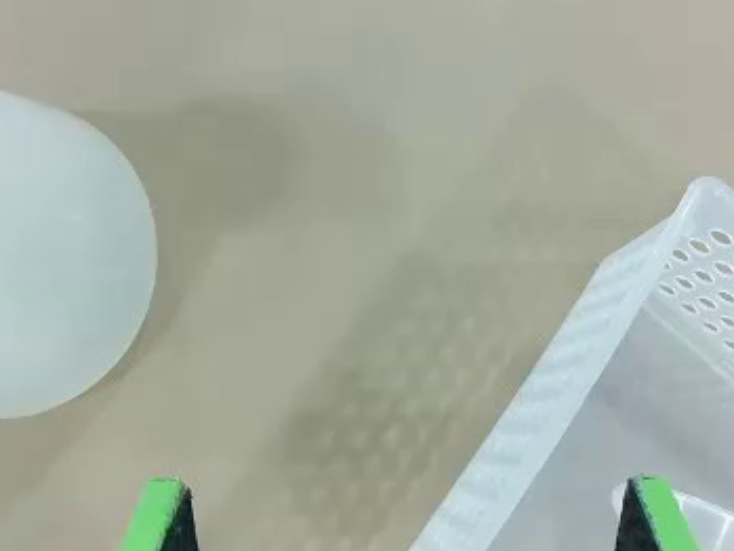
The point at [200, 118] is at a depth of 26.6 cm.
The point at [282, 78] is at a depth of 27.2 cm.
The point at [297, 402] is at a depth of 25.8 cm.
The point at [541, 207] is at a depth of 28.1 cm.
